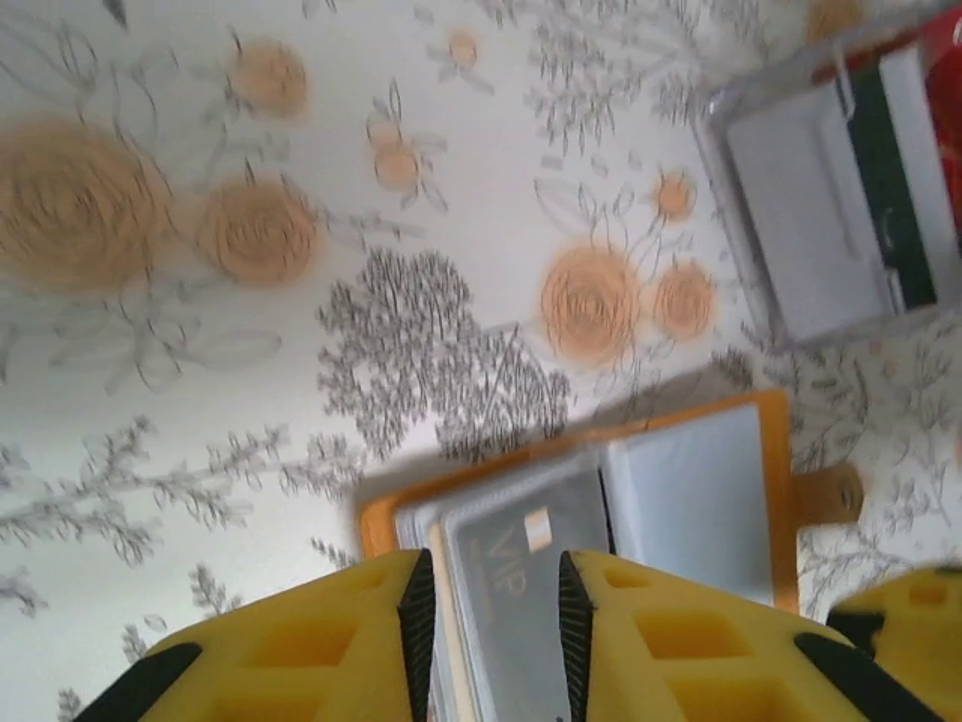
- Imagine arms parked at each side of the frame. Which arm, left or right, would need to stretch less to reach the grey stand @ x=797, y=226? Answer in JSON.
- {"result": "right"}
- Is the grey stand @ x=797, y=226 closer to the image's right edge than to its left edge? Answer in JSON.
- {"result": "yes"}
- Imagine arms parked at each side of the frame. Which arm, left or right, would need to stretch less to reach the credit cards @ x=890, y=188? Answer in JSON.
- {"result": "right"}
